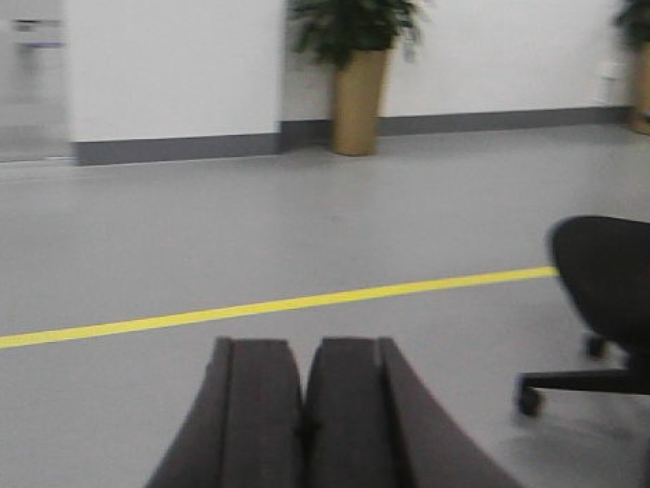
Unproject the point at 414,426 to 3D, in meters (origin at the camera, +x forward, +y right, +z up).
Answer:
(0.099, 0.013, -0.025)

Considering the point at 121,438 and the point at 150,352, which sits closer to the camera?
the point at 121,438

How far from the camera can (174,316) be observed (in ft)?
6.456

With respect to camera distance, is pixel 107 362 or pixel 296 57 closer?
pixel 107 362

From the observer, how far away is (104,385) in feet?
5.451

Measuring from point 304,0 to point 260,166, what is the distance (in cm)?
82.3

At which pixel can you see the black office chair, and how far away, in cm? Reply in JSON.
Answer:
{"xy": [639, 301], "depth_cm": 135.8}

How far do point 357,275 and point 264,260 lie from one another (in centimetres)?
32.3

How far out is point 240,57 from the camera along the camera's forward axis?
320.5 centimetres

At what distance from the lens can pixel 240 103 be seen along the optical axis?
3.293 m

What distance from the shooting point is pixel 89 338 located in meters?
1.843

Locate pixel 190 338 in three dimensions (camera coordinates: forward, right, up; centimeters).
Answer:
(186.0, -36.1, -25.5)

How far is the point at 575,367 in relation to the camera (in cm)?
183.3

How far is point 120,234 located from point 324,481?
248.8 centimetres

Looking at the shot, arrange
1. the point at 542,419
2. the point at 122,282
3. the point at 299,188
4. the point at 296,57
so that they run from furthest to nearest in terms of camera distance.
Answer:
the point at 296,57 → the point at 299,188 → the point at 122,282 → the point at 542,419

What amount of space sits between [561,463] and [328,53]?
2334mm

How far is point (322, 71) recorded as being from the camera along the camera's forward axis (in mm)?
3546

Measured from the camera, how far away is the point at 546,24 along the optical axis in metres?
3.947
